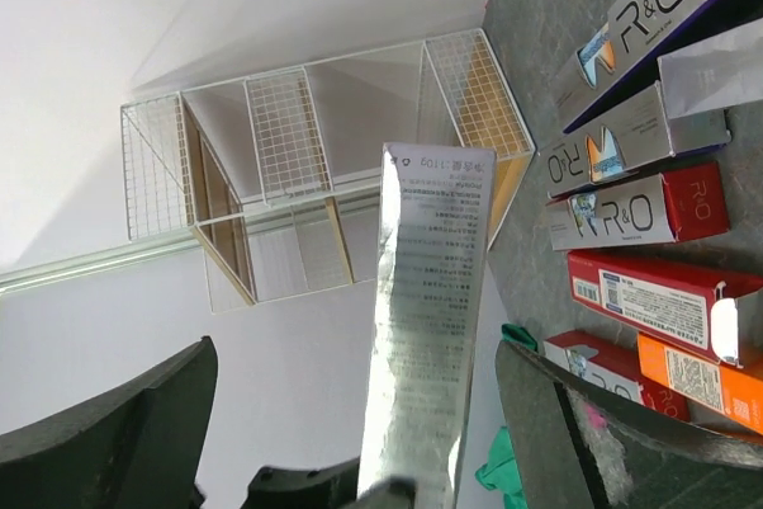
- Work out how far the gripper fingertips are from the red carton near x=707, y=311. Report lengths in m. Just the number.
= 0.278
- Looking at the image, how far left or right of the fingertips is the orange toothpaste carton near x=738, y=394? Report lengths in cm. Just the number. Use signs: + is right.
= +24.2
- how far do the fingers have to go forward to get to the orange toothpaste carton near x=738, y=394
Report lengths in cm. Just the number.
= 6.5
